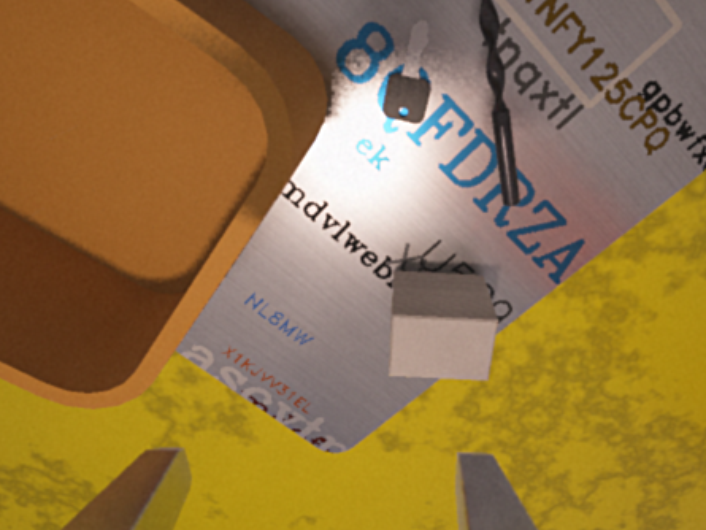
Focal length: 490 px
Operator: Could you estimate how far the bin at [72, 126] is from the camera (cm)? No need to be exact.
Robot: 22 centimetres
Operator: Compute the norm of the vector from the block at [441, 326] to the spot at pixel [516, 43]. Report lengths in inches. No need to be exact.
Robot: 5 inches
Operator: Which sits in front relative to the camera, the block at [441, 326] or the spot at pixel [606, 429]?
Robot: the block at [441, 326]
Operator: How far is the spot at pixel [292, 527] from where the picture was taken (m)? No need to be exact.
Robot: 0.34 metres
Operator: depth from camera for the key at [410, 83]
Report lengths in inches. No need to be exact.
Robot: 8 inches
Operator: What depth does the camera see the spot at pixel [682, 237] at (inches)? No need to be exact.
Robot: 9 inches
